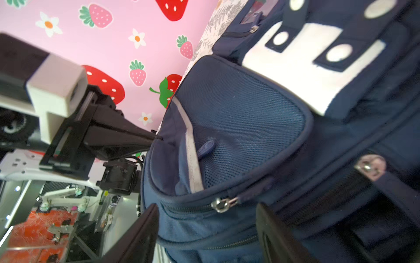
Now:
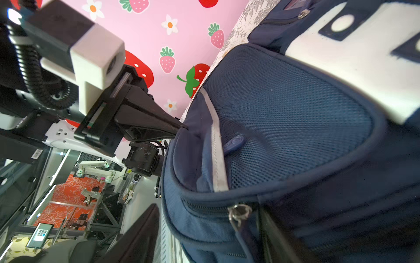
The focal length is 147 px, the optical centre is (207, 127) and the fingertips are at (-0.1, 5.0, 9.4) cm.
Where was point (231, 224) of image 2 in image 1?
[209, 219]
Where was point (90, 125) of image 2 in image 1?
[57, 153]
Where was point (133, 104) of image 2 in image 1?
[102, 124]
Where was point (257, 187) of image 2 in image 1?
[226, 183]
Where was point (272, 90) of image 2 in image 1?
[234, 97]
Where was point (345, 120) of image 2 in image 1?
[287, 119]
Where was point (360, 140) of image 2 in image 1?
[297, 134]
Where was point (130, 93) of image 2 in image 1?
[97, 113]
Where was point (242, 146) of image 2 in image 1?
[213, 149]
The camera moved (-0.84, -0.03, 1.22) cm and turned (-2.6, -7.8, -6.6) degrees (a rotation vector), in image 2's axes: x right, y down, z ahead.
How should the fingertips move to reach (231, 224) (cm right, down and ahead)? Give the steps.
In image 1: (209, 219)
Lens distortion: small
With the camera's turn undone = (209, 219) rotated by (2.6, 7.8, 6.6) degrees = (219, 211)
Parallax in y = 211 - 224 = -13 px
Pixels from centre = 211 - 127 = 84 px
Depth = (focal length · move down - pixels from centre · move ahead) / parallax = (147 · (-0.03) - 84 · 1.22) / (-13) = (-4.41 - 102.48) / (-13) = -106.89 / (-13) = 8.2 cm
Right of the camera ≈ 1.4 cm
Down from the camera ≈ 5.0 cm
Offset = (right, down, depth) - fingertips = (1.4, 5.0, 8.2) - (-0.1, 5.0, 9.4) = (1.5, 0.0, -1.2) cm
Between the fingers? yes
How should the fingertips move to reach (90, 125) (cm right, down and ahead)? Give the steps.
In image 1: (57, 153)
Lens distortion: small
With the camera's turn undone = (57, 153) rotated by (2.6, 7.8, 6.6) degrees = (92, 129)
Parallax in y = 129 - 125 = 4 px, too small to triangulate
Estimated depth ≈ 15.2 cm
Right of the camera = (x - centre x) · depth / focal length = (90 - 207) · 15.2 / 147 = -12.1 cm
Down from the camera = (y - centre y) · depth / focal length = (125 - 127) · 15.2 / 147 = -0.2 cm
Offset = (right, down, depth) - fingertips = (-12.1, -0.2, 15.2) - (-0.1, 5.0, 9.4) = (-12.0, -5.2, 5.8) cm
Between the fingers? no
